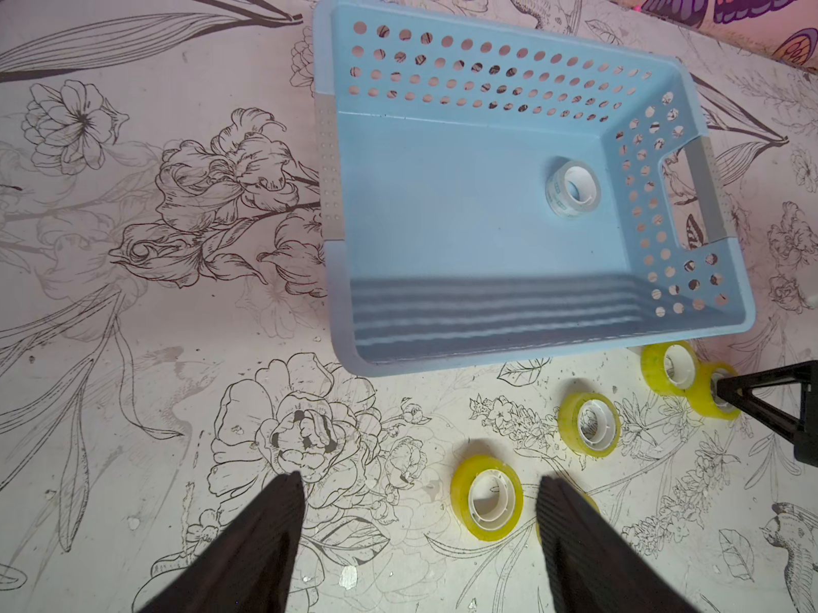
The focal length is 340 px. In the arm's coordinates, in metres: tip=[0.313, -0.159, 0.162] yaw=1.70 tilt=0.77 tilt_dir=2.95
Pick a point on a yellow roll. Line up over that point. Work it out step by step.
Yellow roll: at (488, 496)
Where the gripper would land: (358, 437)
Offset right in the picture ~ 0.096 m
Offset up in the picture ~ -0.042 m
Picture right, in the arm's axes = (cos(yaw), sin(yaw)) = (cos(1.70), sin(1.70)) = (-0.129, 0.992)
Picture up, in the arm's axes = (-sin(yaw), cos(yaw)) = (-0.992, -0.129)
Move = offset right * picture right + offset up * picture up = 0.096 * (-0.129, 0.992) + (-0.042) * (-0.992, -0.129) = (0.029, 0.101) m
New position = tip + move = (0.313, -0.159) + (0.029, 0.101) = (0.342, -0.058) m
Length of the move = sqrt(0.029**2 + 0.101**2) = 0.105 m
Already lined up (within 0.02 m)? 0.105 >= 0.02, so no
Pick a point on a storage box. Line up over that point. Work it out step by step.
Storage box: at (479, 79)
Where the gripper would land: (358, 437)
Offset right in the picture ~ 0.074 m
Offset up in the picture ~ 0.245 m
Picture right, in the arm's axes = (cos(yaw), sin(yaw)) = (cos(1.70), sin(1.70)) = (-0.129, 0.992)
Picture up, in the arm's axes = (-sin(yaw), cos(yaw)) = (-0.992, -0.129)
Move = offset right * picture right + offset up * picture up = 0.074 * (-0.129, 0.992) + 0.245 * (-0.992, -0.129) = (-0.253, 0.042) m
New position = tip + move = (0.313, -0.159) + (-0.253, 0.042) = (0.060, -0.117) m
Length of the move = sqrt((-0.253)**2 + 0.042**2) = 0.256 m
Already lined up (within 0.02 m)? 0.256 >= 0.02, so no
